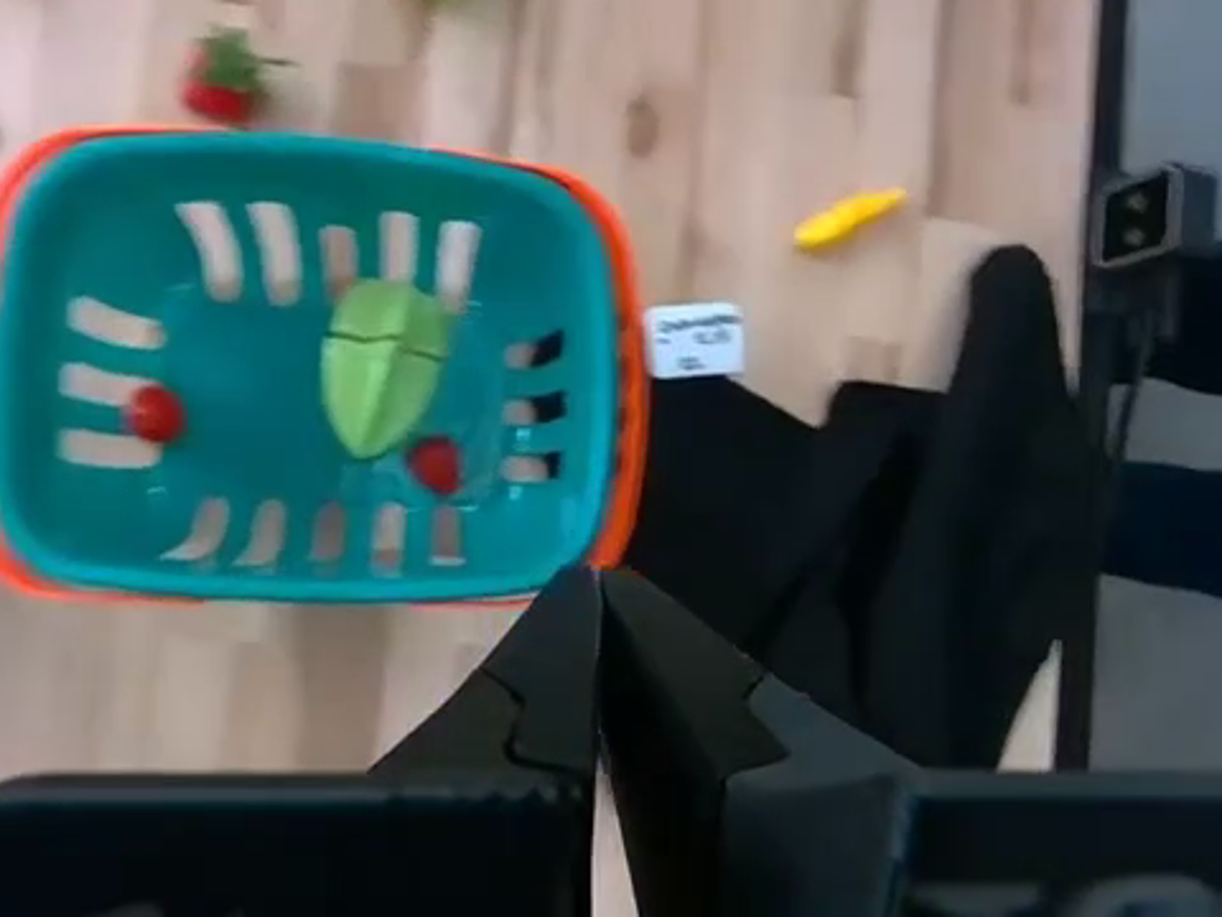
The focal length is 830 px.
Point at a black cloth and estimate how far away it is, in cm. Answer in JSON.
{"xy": [871, 538], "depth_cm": 39.6}
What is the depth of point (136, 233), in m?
0.331
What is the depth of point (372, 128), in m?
0.397
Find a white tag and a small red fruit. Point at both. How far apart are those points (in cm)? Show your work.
White tag: pixel (696, 329), depth ≈ 41.1 cm
Small red fruit: pixel (431, 457), depth ≈ 37.4 cm
Difference across the image ≈ 14.2 cm
Depth difference = 41.1 − 37.4 = 3.7 cm
Straight-line distance = √(difference across the image² + depth difference²) = √(14.2² + 3.7²) = 14.7 cm
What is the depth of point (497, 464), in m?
0.393
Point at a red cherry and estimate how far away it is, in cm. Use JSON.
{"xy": [154, 408], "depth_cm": 35.5}
